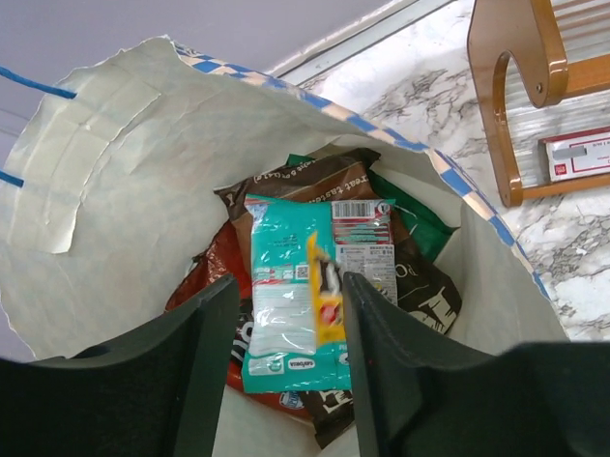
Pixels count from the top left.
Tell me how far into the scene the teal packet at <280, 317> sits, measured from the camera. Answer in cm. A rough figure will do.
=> 30cm
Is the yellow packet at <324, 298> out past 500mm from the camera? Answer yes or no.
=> no
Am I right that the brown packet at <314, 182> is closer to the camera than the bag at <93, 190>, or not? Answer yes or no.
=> no
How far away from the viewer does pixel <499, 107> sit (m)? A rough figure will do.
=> 0.35m
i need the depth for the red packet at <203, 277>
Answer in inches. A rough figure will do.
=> 14in
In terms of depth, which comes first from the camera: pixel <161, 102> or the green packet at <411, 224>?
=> pixel <161, 102>
